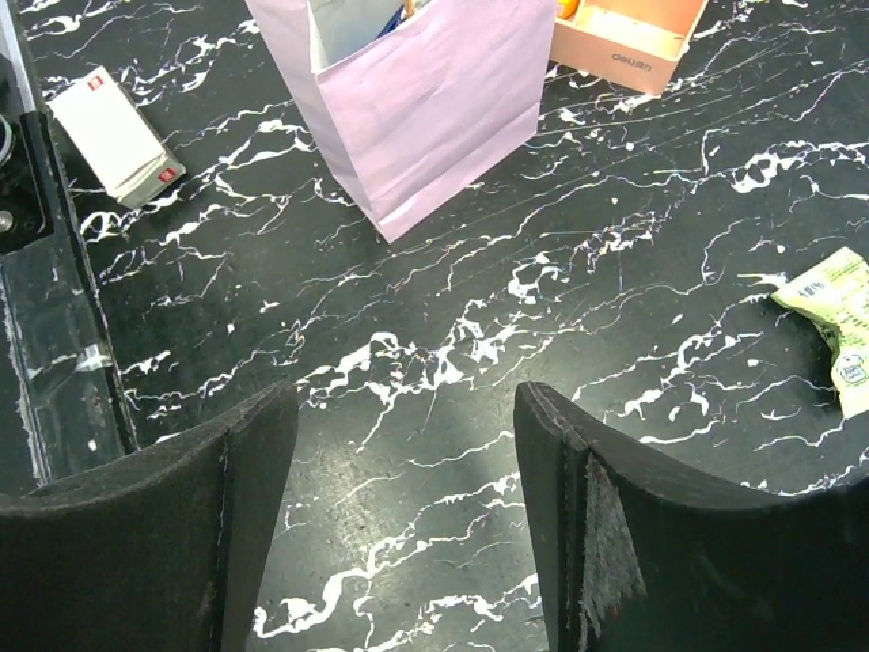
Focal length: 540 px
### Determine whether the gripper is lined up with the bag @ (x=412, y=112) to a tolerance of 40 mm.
yes

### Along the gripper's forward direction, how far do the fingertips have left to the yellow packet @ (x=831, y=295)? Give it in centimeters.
roughly 16.7 cm

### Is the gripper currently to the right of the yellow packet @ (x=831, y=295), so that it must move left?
no

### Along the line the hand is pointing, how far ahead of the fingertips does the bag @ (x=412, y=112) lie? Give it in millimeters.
roughly 184 mm

